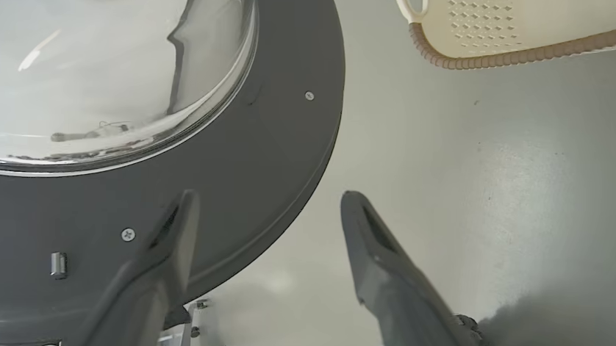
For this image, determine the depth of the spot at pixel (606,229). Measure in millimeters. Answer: approximately 385 millimeters
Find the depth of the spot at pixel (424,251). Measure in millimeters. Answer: approximately 581 millimeters
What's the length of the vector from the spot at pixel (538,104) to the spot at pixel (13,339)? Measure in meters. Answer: approximately 0.506 meters
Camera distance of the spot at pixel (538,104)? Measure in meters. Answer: approximately 0.429 meters
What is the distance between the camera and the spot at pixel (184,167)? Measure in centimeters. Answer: approximately 22.1 centimeters
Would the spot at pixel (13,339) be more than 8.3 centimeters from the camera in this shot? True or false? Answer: true
